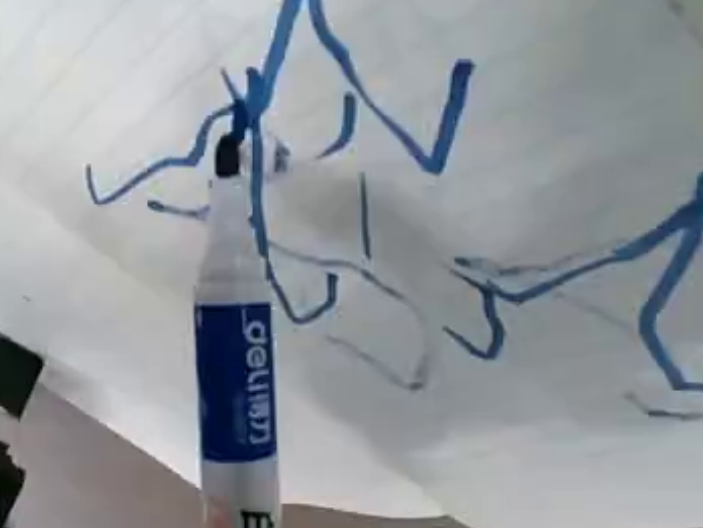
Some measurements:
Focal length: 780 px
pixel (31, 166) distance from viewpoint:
17.0 centimeters.
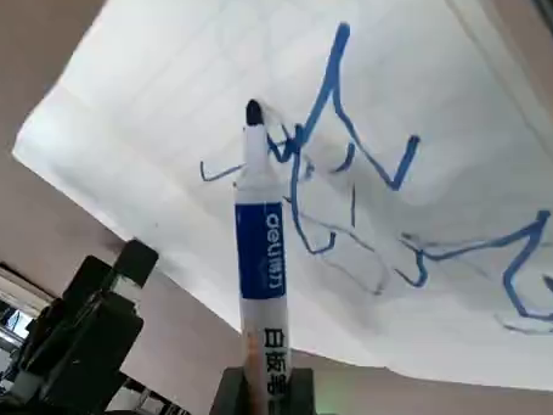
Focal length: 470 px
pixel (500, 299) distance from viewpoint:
15.5 centimeters.
